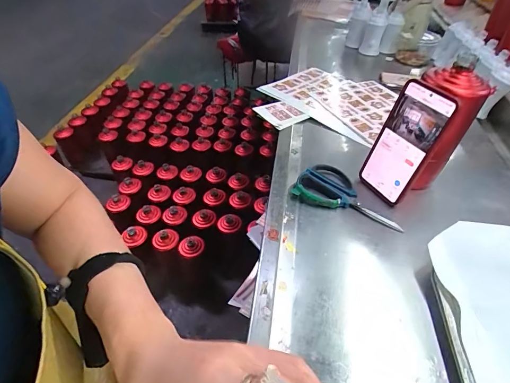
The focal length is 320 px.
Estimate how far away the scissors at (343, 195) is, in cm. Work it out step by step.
Edges: (289, 191), (398, 225)
Real size across the line of sight: about 17.4 cm
Size in the image = sqrt((398 - 289)^2 + (225 - 191)^2) = 114 px
Depth = focal length * real size / size in the image = 320 * 17.4 / 114 = 48.8 cm
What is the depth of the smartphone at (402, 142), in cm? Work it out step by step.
Edges: (436, 89), (376, 194)
Real size across the line of sight: about 17.3 cm
Size in the image = sqrt((436 - 376)^2 + (194 - 89)^2) = 121 px
Depth = focal length * real size / size in the image = 320 * 17.3 / 121 = 45.8 cm
